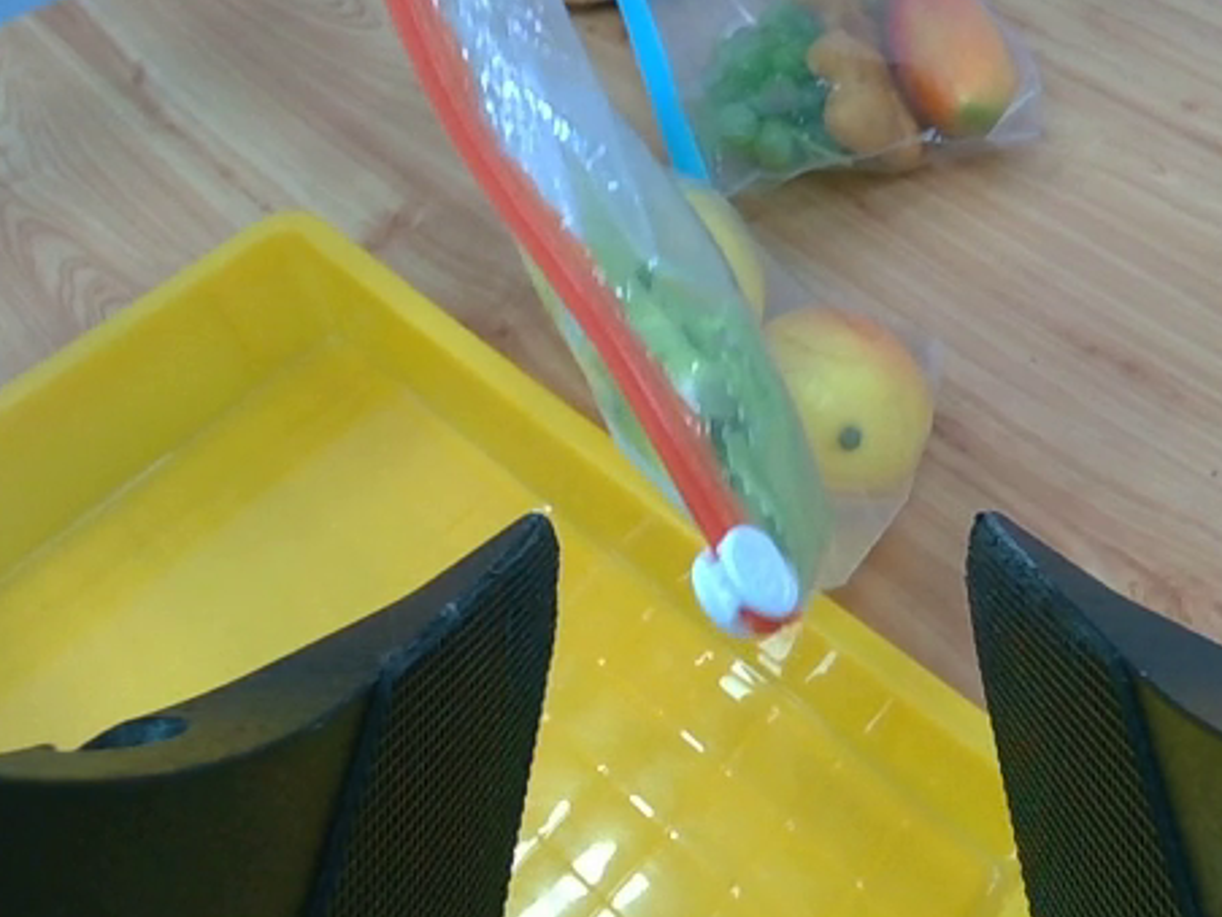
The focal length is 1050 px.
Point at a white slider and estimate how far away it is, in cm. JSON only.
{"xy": [747, 574], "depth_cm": 17.4}
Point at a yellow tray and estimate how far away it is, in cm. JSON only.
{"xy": [241, 523], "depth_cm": 39.5}
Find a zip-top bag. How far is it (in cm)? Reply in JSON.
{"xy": [596, 231], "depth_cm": 20.7}
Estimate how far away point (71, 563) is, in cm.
38.7
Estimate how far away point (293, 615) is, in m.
0.373
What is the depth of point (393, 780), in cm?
8.7
